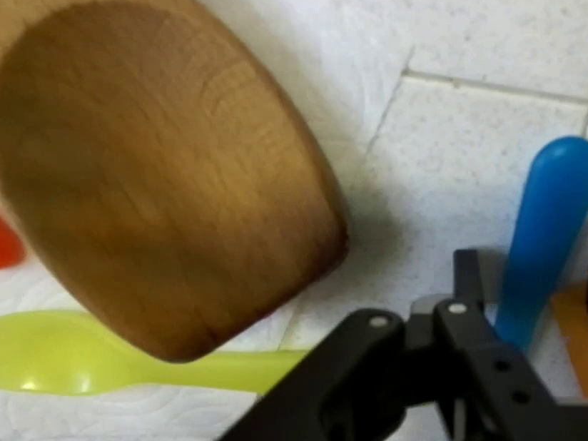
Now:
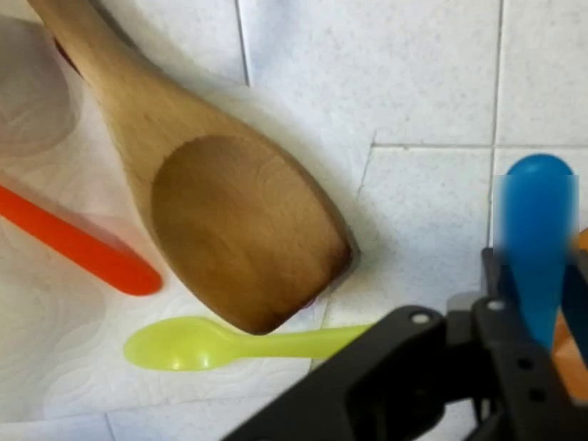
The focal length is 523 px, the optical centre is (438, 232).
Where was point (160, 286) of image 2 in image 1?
[18, 258]
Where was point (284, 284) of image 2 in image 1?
[230, 281]
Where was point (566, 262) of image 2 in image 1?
moved
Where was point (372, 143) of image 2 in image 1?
[405, 69]
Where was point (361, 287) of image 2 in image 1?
[349, 294]
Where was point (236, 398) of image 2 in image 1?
[132, 437]
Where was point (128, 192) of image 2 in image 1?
out of view
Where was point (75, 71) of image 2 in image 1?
out of view
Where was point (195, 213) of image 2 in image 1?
[80, 138]
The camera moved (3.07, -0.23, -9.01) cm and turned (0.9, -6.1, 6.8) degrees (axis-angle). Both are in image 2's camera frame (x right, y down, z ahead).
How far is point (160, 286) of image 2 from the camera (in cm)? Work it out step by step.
In image 1: (18, 258)
Lens distortion: small
With the camera's turn undone = (18, 258) rotated by (-0.9, 6.1, -6.8) degrees = (108, 307)
Disparity in x = 108 - 160 = -52 px
Pixels from centre = 108 - 438 = -330 px
Depth = (focal length * move right - pixels from centre * move ahead) / disparity = (523 * 3.07 - (-330) * (-9.01)) / (-52) = (1605.61 - 2973.3) / (-52) = -1367.69 / (-52) = 26.3 cm
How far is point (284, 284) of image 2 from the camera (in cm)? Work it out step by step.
In image 1: (230, 281)
Lens distortion: small
With the camera's turn undone = (230, 281) rotated by (-0.9, 6.1, -6.8) degrees = (299, 308)
Disparity in y = 308 - 284 = 24 px
Pixels from centre = 308 - 232 = 76 px
Depth = (focal length * move down - pixels from centre * move ahead) / disparity = (523 * (-0.23) - 76 * (-9.01)) / 24 = (-120.29 - (-684.76)) / 24 = 564.47 / 24 = 23.5 cm
